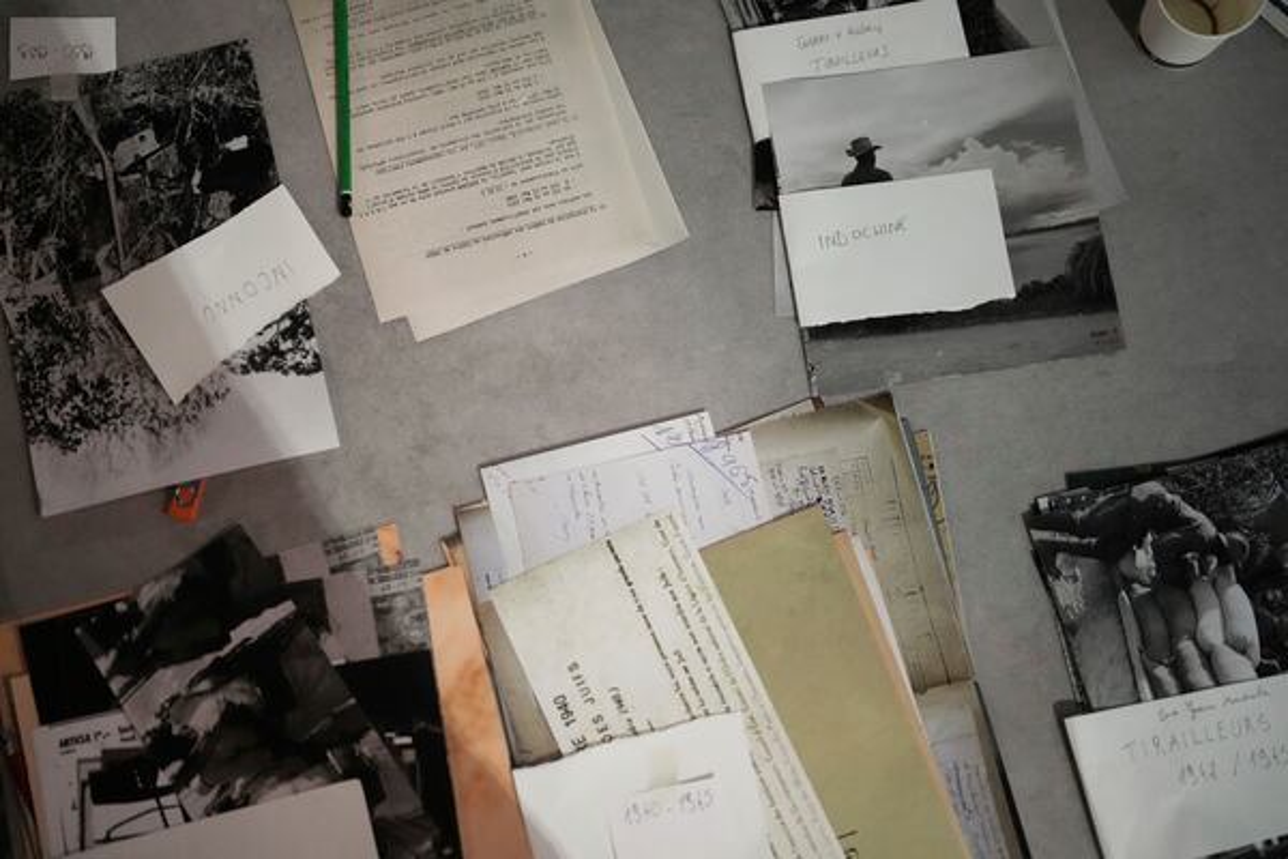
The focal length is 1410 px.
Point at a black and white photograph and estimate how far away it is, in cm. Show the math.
Pixel: (945, 134)
Opposite edges: (769, 117), (1082, 147)
Apparent size = sqrt((1082 - 769)^2 + (147 - 117)^2) = 314 px
Physical size ≈ 21.1 cm
Depth = focal length * physical size / apparent size = 1410 * 21.1 / 314 = 94.7 cm
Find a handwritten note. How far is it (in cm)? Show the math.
Pixel: (642, 492)
Opposite edges: (516, 518), (758, 477)
Apparent size = sqrt((758 - 516)^2 + (518 - 477)^2) = 245 px
Physical size ≈ 15.8 cm
Depth = focal length * physical size / apparent size = 1410 * 15.8 / 245 = 90.9 cm
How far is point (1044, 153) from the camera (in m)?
0.94
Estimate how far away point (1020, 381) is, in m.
0.93
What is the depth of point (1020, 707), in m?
0.89
